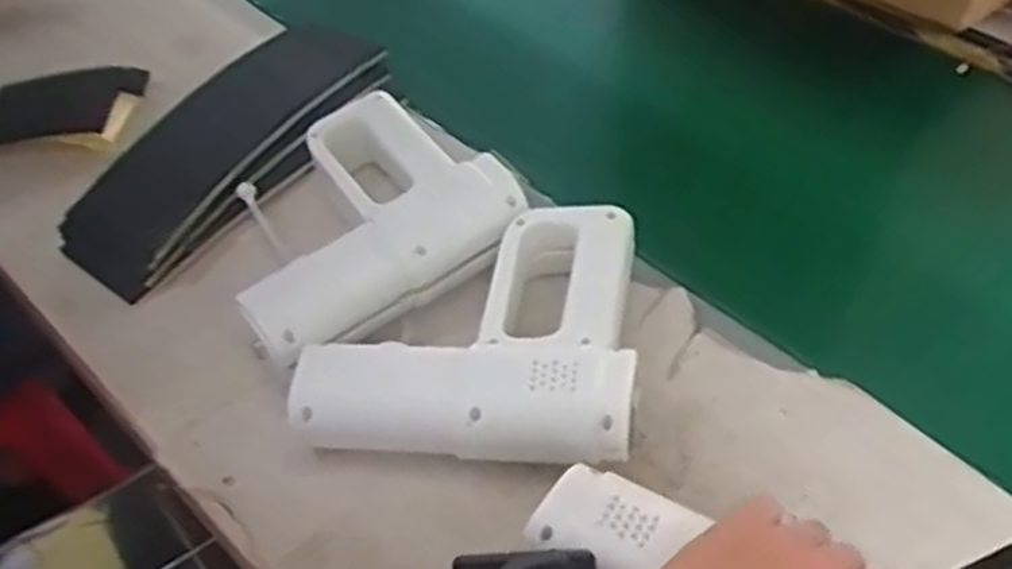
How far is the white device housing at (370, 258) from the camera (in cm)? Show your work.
Edges: (241, 314), (498, 161)
Real size ~ 21.7 cm
Size in pixels = sqrt((498 - 241)**2 + (314 - 161)**2) = 299 px
Focal length ~ 970 px
Depth = focal length * real size / size in pixels = 970 * 21.7 / 299 = 70.4 cm
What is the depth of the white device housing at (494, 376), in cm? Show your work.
Edges: (298, 359), (636, 359)
Real size ~ 21.9 cm
Size in pixels = 636 - 298 = 338 px
Depth = focal length * real size / size in pixels = 970 * 21.9 / 338 = 62.8 cm
